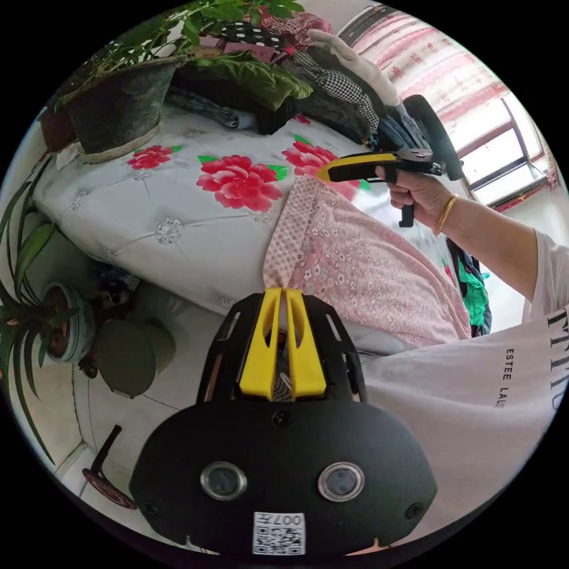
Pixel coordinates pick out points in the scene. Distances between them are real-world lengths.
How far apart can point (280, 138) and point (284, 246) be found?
278 millimetres

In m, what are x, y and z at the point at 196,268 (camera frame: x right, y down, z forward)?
(-0.100, -0.023, 0.170)

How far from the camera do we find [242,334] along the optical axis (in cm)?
8.2

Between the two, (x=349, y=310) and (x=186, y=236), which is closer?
(x=186, y=236)

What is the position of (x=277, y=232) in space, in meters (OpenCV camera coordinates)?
(-0.012, -0.071, 0.204)

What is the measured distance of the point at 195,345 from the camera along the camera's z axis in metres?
0.809

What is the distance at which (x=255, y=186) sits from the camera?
0.714 ft

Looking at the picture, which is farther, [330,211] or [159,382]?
[159,382]

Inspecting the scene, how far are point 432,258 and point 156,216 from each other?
2.514 ft

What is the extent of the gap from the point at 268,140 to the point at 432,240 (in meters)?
0.716

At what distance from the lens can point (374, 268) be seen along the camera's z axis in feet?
0.874

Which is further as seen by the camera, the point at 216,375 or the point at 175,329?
the point at 175,329

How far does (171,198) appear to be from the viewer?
16.2cm

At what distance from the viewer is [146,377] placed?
1.217 ft

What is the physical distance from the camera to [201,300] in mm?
204

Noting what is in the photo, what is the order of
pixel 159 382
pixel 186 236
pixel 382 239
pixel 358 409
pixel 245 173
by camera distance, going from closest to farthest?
pixel 358 409
pixel 186 236
pixel 245 173
pixel 382 239
pixel 159 382

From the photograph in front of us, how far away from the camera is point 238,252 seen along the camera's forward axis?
0.609 ft

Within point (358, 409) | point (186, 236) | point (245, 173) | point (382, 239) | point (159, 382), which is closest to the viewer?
point (358, 409)

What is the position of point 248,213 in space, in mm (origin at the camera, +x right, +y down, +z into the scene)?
(-48, -98, 200)

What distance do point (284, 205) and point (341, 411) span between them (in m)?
0.246

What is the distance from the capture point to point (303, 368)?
69mm

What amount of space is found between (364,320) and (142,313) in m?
0.997

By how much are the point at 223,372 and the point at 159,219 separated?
0.622 feet
